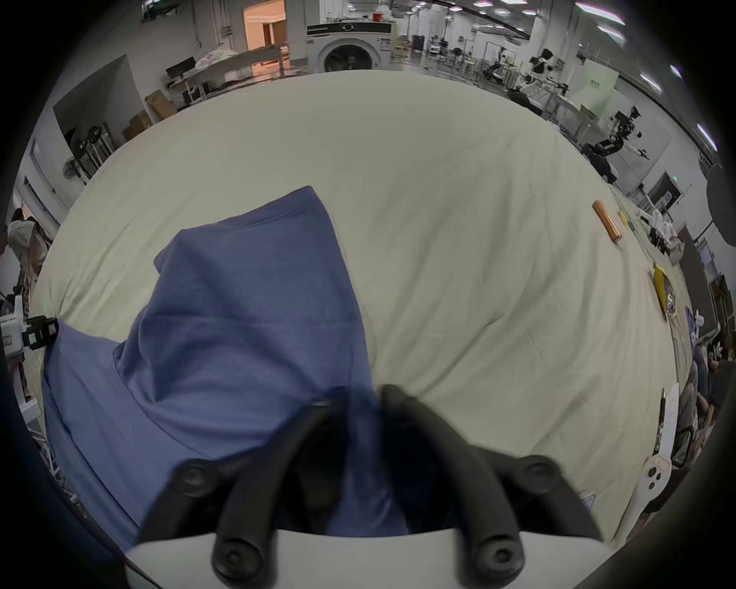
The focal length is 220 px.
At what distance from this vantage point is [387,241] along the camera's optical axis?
0.484ft

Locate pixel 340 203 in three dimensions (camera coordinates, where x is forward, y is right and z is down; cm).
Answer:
(16.2, -2.2, -7.2)

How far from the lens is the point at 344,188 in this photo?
0.169 m

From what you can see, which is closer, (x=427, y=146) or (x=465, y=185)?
(x=465, y=185)

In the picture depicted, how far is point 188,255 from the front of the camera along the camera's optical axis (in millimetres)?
182

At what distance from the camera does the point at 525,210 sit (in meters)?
0.171

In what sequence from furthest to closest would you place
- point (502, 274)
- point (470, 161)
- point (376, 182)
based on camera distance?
point (470, 161), point (376, 182), point (502, 274)

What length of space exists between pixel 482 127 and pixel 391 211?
290mm

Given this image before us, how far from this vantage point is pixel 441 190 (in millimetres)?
172

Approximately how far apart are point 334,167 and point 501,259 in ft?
0.546

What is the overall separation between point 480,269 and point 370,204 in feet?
0.315

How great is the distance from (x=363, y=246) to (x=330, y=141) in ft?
0.505

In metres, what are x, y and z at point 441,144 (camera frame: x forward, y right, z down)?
(0.211, 0.087, -0.180)

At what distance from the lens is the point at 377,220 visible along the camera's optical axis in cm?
15.5

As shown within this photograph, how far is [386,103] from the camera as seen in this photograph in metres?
0.272

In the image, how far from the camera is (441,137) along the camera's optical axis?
22.0cm

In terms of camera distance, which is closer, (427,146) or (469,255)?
(469,255)

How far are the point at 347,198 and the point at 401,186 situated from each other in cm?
4.8

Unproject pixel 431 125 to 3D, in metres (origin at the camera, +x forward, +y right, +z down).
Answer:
(0.237, 0.089, -0.238)

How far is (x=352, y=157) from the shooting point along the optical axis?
0.622ft

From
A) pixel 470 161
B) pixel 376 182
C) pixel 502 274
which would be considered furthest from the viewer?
pixel 470 161

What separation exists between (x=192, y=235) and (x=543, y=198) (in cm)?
40.4
